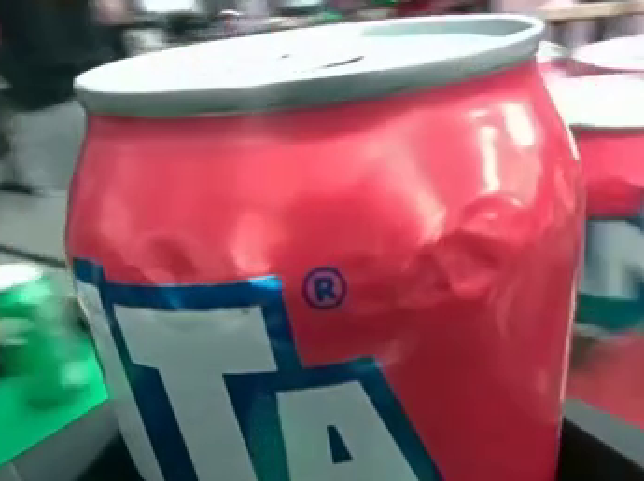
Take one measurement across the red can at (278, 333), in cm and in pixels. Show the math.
True span ≈ 5.6 cm
Edges: (92, 333), (570, 333)
Apparent span = 570 − 92 = 478 px
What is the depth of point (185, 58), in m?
0.072
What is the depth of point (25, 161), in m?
4.092
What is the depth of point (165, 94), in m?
0.056
